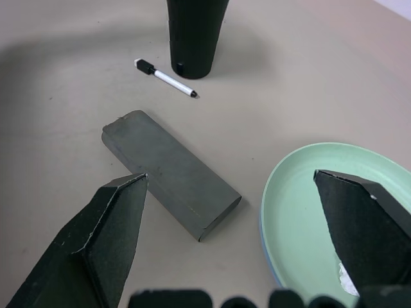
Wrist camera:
Q1. Can you tell how far the light blue plate located at (265, 239) is from the camera? Roughly is fine.
A1. Looks like 0.20 metres.

Q2. Which has more distance from the camera: the surface at (322, 50) or the surface at (190, 88)?
A2. The surface at (322, 50) is more distant.

Q3. Camera-to-surface at (97, 78) range? Roughly is fine.
A3. It's roughly 0.32 metres from the lens.

Q4. I'm trying to figure out if the surface at (348, 57) or the surface at (324, 279) is closer to the camera. Which?
A4. The surface at (324, 279) is closest.

